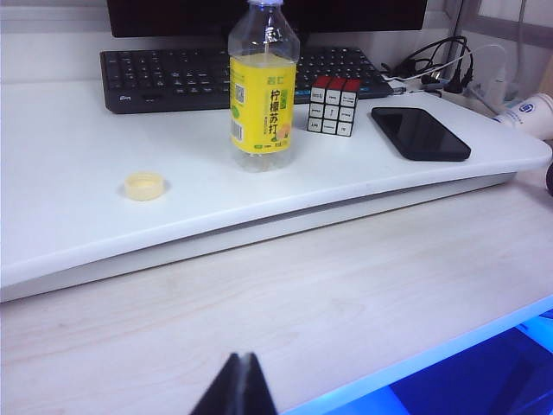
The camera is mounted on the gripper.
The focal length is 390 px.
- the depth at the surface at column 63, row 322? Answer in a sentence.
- It's about 12 inches away.
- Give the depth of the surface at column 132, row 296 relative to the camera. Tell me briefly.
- Roughly 13 inches.
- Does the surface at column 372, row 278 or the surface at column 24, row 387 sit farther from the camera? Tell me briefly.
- The surface at column 372, row 278.
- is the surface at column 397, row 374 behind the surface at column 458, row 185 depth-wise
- no
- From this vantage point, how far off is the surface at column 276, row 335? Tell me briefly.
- Close to 12 inches.
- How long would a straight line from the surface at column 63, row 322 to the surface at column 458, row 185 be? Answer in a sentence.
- The distance is about 18 inches.
